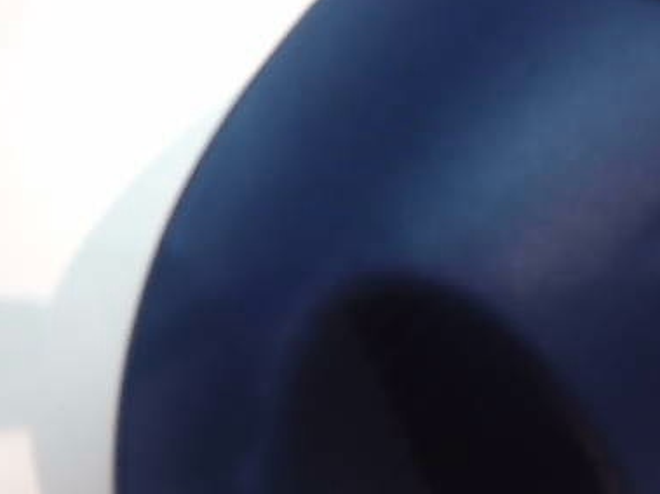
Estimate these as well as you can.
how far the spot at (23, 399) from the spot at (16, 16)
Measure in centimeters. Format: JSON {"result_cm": 8.4}
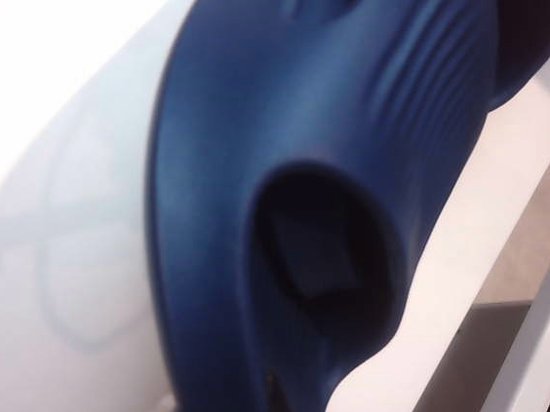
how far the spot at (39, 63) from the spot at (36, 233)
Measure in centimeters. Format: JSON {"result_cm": 7.4}
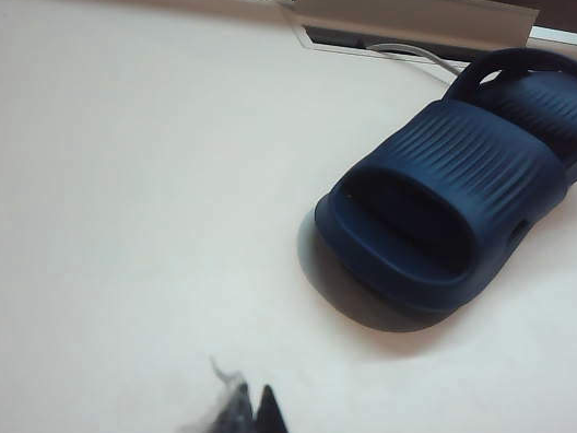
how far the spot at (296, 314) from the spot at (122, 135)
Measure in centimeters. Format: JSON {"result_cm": 18.3}
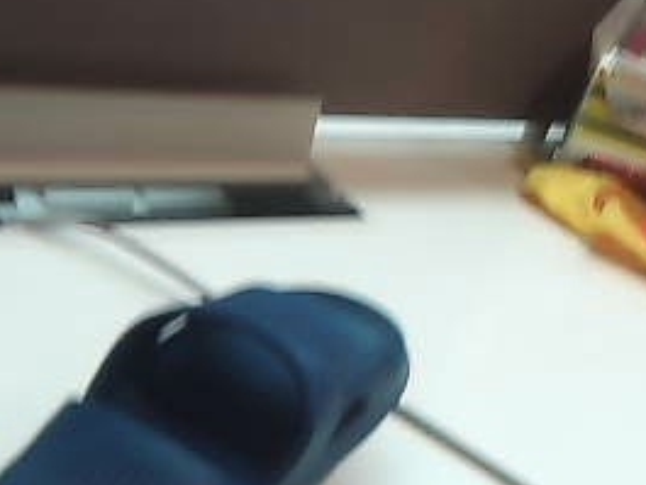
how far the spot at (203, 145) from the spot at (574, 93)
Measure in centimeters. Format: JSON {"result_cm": 41.5}
